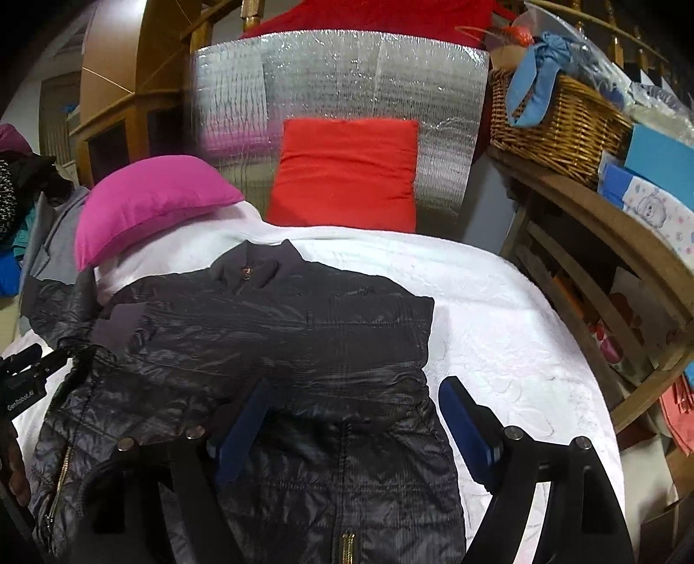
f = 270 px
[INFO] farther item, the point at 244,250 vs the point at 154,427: point at 244,250
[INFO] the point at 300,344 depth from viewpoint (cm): 29
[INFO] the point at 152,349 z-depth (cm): 26
